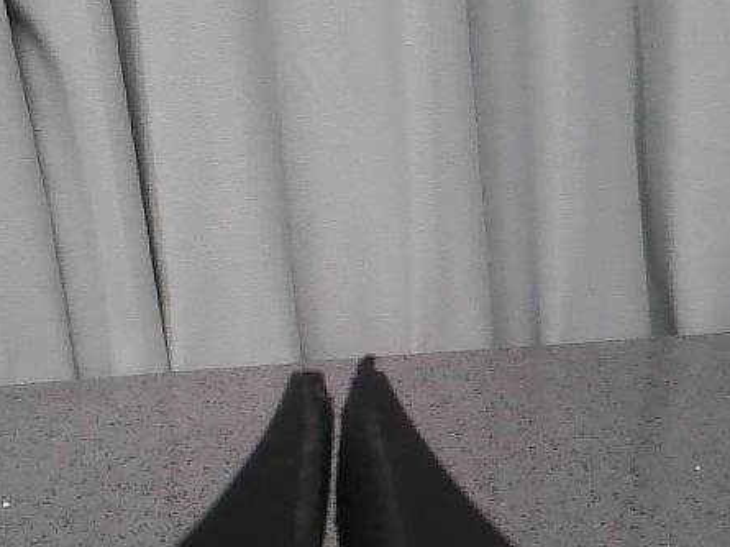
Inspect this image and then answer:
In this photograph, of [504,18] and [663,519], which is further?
[504,18]

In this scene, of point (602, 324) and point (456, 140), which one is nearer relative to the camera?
point (456, 140)

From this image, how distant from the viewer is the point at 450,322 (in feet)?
2.200

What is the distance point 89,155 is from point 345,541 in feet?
1.794

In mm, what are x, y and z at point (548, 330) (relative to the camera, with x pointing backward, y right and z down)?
(-690, 153, 47)

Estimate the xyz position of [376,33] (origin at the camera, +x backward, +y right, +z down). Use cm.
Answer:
(-61.8, 0.9, -18.7)

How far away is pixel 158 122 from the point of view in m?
0.593

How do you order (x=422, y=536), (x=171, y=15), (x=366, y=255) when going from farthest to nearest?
(x=366, y=255)
(x=171, y=15)
(x=422, y=536)

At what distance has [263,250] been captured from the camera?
636 millimetres

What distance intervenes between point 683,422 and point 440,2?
13.29 inches

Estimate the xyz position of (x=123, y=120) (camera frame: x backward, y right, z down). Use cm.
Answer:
(-59.7, -18.2, -11.5)

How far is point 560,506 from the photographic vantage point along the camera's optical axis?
46.9cm

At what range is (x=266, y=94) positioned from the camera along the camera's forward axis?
0.615 metres

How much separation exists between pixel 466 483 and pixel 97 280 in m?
0.328

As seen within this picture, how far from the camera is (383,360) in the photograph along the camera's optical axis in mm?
667

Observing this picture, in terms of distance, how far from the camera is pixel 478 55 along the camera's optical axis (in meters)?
0.632

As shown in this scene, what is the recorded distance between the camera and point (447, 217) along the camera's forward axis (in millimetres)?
639

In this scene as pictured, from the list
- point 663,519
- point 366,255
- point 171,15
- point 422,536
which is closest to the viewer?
point 422,536

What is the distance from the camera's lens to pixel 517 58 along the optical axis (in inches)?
24.95

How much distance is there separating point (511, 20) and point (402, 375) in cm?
29.0

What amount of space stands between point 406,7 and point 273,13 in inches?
4.09

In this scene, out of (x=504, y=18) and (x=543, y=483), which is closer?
(x=543, y=483)

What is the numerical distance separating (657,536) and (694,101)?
1.159 feet
